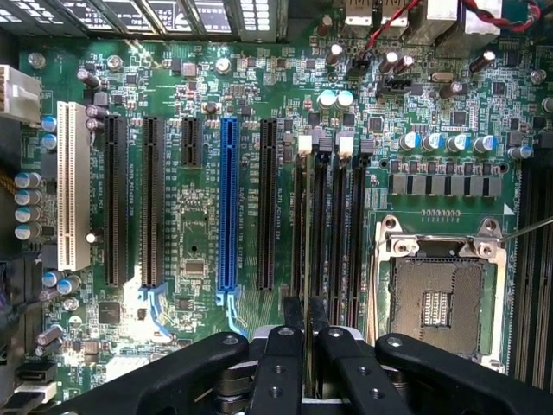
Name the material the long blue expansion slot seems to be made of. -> Plastic
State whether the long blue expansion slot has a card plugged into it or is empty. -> The blue slot is empty, with no card plugged in.
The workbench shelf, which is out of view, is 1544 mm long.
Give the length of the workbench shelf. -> 1544 mm
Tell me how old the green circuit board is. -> I can't tell the board's age from the photo.
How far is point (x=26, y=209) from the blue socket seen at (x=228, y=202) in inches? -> 4.2
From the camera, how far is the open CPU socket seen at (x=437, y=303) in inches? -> 7.4
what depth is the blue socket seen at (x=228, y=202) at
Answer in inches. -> 6.9
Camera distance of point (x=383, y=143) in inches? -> 7.2
